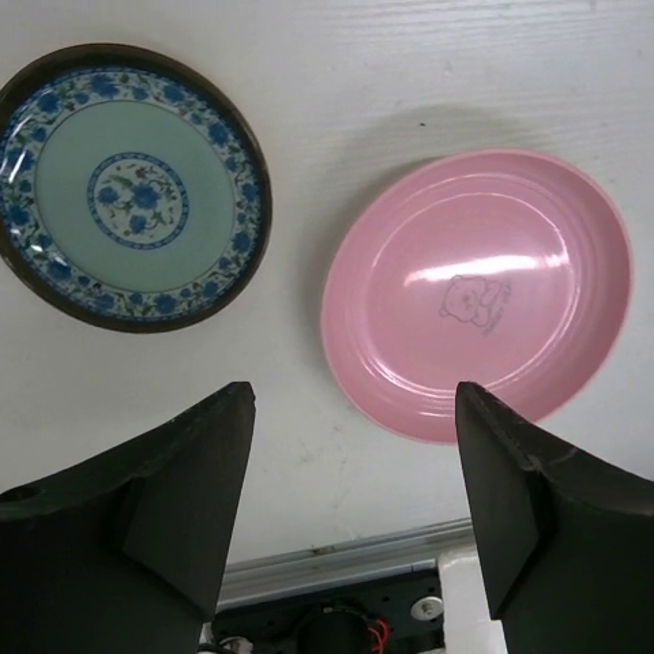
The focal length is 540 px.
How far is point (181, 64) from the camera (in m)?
0.27
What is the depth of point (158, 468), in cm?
8.6
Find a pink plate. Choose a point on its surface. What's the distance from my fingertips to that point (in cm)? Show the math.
Where the fingertips would meet: pixel (350, 392), depth ≈ 14.9 cm
Pink plate: pixel (484, 273), depth ≈ 34.5 cm
Ahead = object depth − fingertip depth = 34.5 − 14.9 = 19.6 cm
Right of the fingertips ≈ 7.9 cm
Down from the fingertips ≈ -5.6 cm
Total distance = √(ahead² + right² + down²) = √(19.6² + 7.9² + (-5.6)²) = 21.9 cm
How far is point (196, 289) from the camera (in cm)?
31.6
